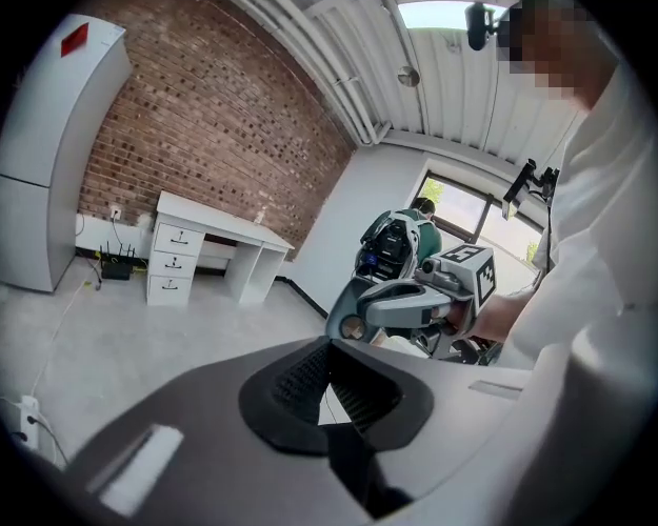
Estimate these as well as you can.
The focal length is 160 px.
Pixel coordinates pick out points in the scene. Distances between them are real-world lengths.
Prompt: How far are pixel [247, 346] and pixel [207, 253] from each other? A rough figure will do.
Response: about 102 cm

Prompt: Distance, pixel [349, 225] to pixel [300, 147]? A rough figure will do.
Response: about 120 cm

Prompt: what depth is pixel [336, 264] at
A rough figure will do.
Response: about 224 cm

